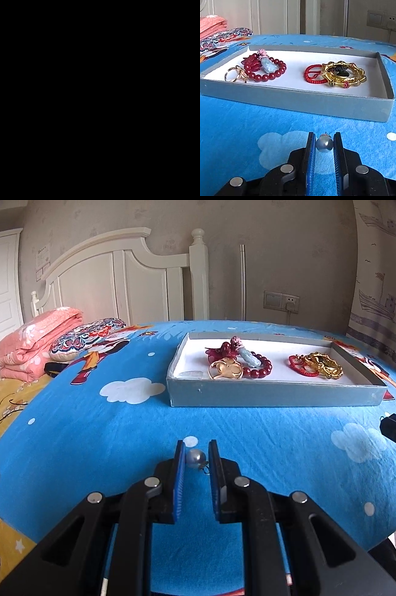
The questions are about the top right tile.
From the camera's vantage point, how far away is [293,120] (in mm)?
183

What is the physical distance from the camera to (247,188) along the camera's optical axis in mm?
67

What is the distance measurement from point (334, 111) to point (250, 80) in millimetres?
156

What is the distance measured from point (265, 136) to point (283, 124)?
24 mm

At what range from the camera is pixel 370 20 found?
71.5cm

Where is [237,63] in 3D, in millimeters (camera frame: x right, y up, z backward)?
(-133, 74, -333)

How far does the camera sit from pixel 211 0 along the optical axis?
3.917 feet

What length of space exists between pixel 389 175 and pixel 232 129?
16.9 cm

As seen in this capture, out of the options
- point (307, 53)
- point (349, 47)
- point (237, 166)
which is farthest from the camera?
point (349, 47)

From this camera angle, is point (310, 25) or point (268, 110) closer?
point (268, 110)

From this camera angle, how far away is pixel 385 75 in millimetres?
206

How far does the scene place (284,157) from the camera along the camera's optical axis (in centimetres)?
14.1

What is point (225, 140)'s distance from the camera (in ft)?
0.535

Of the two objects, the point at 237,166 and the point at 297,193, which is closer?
the point at 297,193

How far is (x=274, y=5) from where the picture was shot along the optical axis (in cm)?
90.7

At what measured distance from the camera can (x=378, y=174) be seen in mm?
65

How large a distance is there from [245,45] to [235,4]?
0.863 meters

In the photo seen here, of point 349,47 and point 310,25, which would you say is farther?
point 310,25

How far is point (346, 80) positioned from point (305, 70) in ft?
0.280

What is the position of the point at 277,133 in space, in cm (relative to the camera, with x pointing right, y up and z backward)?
(-2.2, -3.7, -16.8)

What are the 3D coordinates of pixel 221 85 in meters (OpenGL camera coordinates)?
(-0.110, 0.017, -0.215)

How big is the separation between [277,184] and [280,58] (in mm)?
299

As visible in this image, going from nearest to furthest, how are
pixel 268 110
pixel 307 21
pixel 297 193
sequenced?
pixel 297 193 < pixel 268 110 < pixel 307 21
